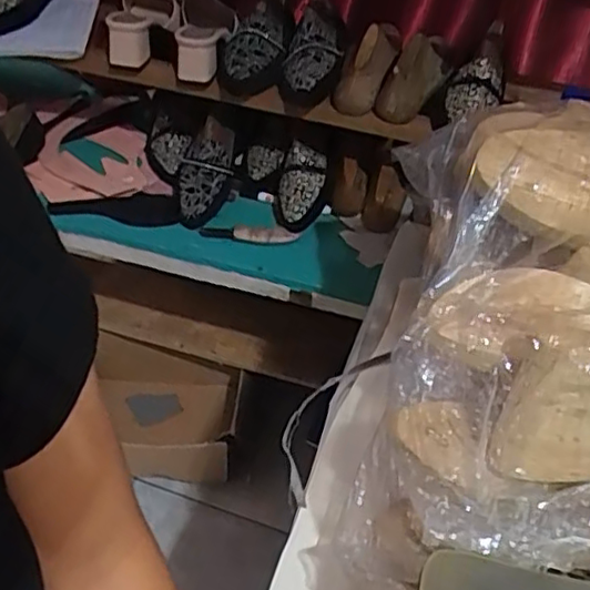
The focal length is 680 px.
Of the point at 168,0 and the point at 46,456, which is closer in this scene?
the point at 46,456

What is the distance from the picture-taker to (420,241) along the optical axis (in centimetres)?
82.6

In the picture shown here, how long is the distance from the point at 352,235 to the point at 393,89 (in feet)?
0.772

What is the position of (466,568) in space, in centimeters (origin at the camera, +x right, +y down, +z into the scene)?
(9.2, 14.7, 36.8)

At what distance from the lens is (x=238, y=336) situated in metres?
1.423

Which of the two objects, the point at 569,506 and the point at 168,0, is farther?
the point at 168,0

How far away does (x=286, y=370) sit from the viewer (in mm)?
1392

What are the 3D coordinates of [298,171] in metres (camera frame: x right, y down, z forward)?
(0.006, -0.188, 1.034)

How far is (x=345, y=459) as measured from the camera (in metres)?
0.607

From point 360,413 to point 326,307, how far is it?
0.374 meters

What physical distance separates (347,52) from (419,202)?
0.370m

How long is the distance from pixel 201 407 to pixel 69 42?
2.788 feet

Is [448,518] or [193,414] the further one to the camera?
[193,414]

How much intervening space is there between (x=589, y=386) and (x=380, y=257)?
25.45 inches

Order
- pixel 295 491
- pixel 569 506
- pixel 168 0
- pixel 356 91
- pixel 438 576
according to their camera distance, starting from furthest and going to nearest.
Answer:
pixel 168 0 > pixel 356 91 > pixel 295 491 > pixel 569 506 > pixel 438 576

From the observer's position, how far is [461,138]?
62.7 cm

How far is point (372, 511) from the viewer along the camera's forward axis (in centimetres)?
53.0

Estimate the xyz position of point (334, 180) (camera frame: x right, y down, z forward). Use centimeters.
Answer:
(6.3, -18.4, 108.7)

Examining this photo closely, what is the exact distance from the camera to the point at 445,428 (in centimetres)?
43.1

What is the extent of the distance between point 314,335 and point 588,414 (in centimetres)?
98.7

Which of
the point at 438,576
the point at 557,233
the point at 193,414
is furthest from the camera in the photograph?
the point at 193,414

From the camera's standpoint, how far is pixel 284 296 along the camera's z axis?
101.9cm

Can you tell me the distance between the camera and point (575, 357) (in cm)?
38.0
